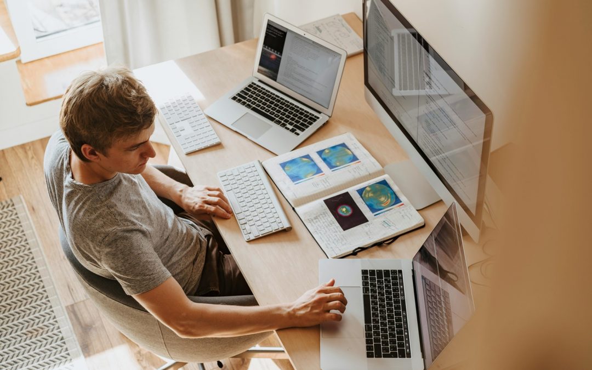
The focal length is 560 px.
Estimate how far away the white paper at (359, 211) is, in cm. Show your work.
Opposite edges: (311, 235), (407, 199)
Actual size ≈ 26.8 cm
Apparent size = sqrt((407 - 311)^2 + (235 - 199)^2) = 103 px
Distance from the camera = focal length * actual size / apparent size = 560 * 26.8 / 103 = 145.7 cm
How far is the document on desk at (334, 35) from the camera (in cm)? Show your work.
Opposite edges: (310, 22), (362, 52)
Actual size ≈ 21.7 cm
Apparent size = sqrt((362 - 310)^2 + (52 - 22)^2) = 60 px
Distance from the camera = focal length * actual size / apparent size = 560 * 21.7 / 60 = 202.5 cm
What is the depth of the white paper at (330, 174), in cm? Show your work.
Opposite edges: (275, 185), (368, 151)
Actual size ≈ 28.0 cm
Apparent size = sqrt((368 - 275)^2 + (185 - 151)^2) = 99 px
Distance from the camera = focal length * actual size / apparent size = 560 * 28.0 / 99 = 158.4 cm
